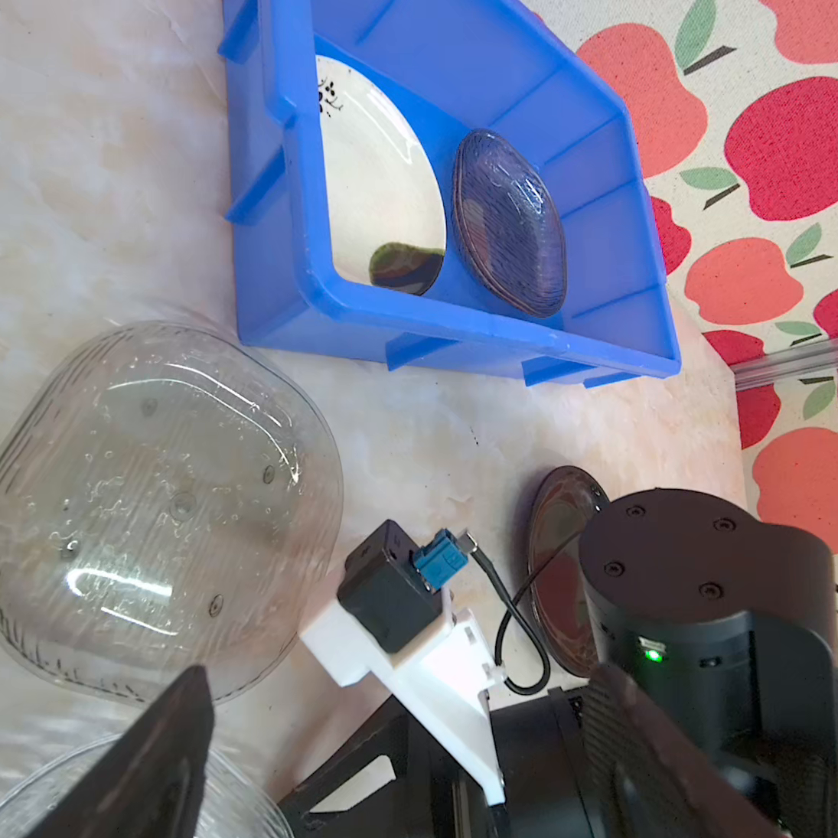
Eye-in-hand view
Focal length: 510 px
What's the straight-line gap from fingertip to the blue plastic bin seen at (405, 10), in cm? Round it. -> 39 centimetres
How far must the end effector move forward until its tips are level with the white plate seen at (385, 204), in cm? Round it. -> 31 centimetres
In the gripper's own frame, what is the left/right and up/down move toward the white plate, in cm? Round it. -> left: 1 centimetre, up: 4 centimetres
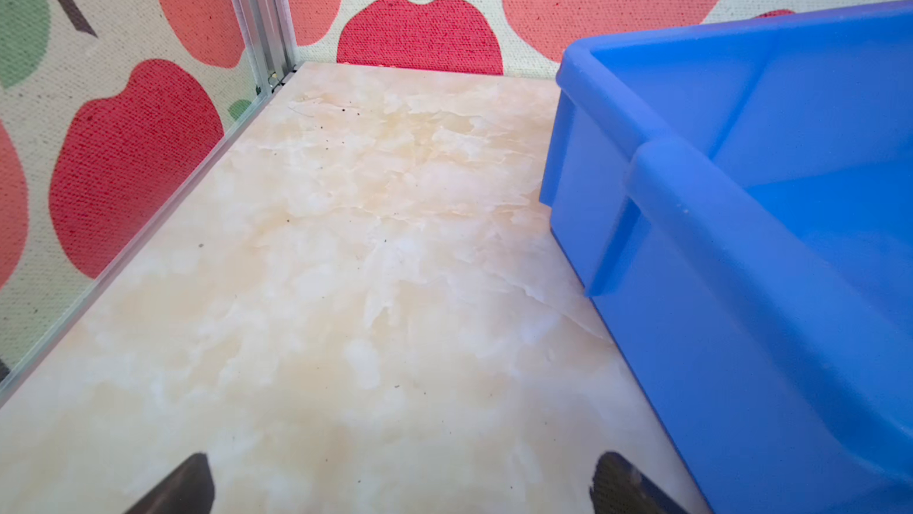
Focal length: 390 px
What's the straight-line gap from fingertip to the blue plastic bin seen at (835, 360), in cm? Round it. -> 9 centimetres
